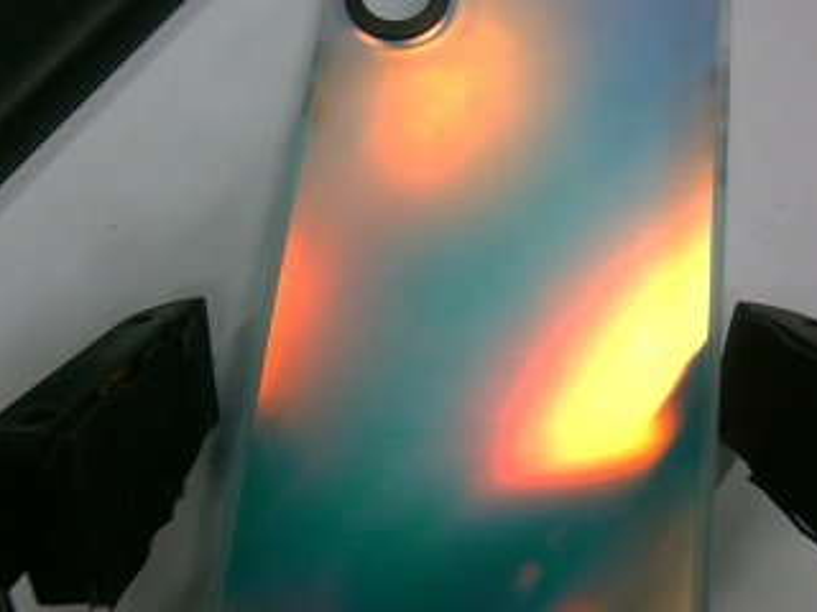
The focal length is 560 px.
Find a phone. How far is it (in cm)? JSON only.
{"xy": [486, 317], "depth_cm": 8.9}
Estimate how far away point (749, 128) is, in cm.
10.4
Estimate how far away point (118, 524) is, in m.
0.065
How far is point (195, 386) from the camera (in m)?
0.082
